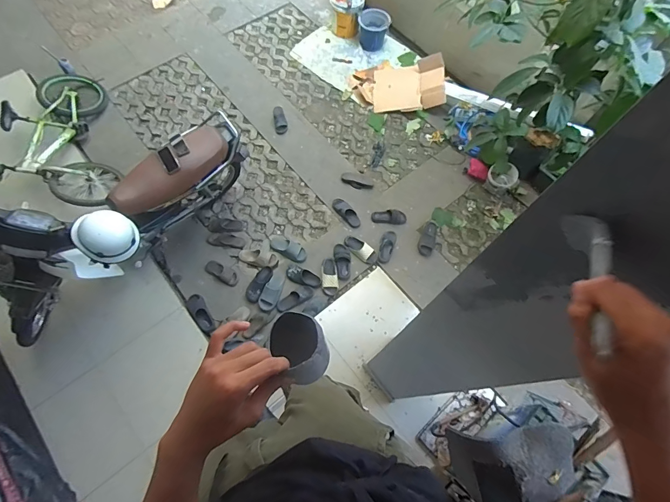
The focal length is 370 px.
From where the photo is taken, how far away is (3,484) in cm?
164.1

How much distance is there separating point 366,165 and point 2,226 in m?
2.135

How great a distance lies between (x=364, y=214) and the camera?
262.3cm

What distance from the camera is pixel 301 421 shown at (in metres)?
0.699

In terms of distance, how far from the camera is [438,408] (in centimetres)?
209.8

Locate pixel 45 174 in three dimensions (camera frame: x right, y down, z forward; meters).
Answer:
(-1.798, -0.474, 2.286)

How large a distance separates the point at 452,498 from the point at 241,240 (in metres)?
2.180

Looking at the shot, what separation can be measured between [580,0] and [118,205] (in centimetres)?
201.5

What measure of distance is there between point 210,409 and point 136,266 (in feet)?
6.898

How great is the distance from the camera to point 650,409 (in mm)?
291

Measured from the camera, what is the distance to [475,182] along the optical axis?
2.737 meters

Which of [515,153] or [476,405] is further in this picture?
[515,153]

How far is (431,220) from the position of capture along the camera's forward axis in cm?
259.9

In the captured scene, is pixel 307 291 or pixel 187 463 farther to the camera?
pixel 307 291

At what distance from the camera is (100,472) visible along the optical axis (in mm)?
1896

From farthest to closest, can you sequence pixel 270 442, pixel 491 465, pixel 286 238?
pixel 286 238 → pixel 491 465 → pixel 270 442

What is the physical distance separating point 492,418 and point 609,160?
2.041 metres

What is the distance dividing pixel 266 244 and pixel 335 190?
2.131ft

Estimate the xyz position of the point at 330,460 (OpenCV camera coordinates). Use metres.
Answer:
(-0.006, 0.295, 0.519)

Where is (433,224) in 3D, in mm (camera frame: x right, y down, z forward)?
(693, -184, 2591)

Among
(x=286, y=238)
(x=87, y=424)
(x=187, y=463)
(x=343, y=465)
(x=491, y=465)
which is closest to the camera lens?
(x=187, y=463)

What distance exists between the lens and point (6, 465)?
66.51 inches
